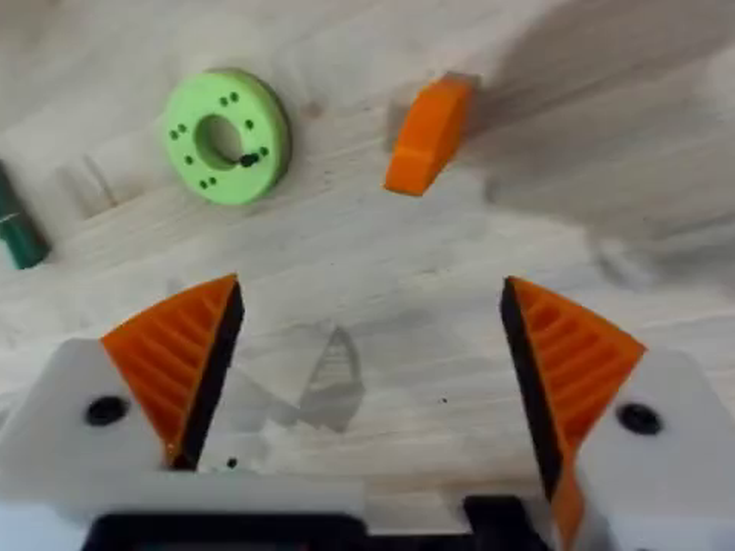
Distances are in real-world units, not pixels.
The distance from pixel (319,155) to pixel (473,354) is 17.3 cm.
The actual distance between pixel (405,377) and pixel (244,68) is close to 24.6 cm.
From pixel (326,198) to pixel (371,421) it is 18.9 cm.
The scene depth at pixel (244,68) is 36.3 cm.
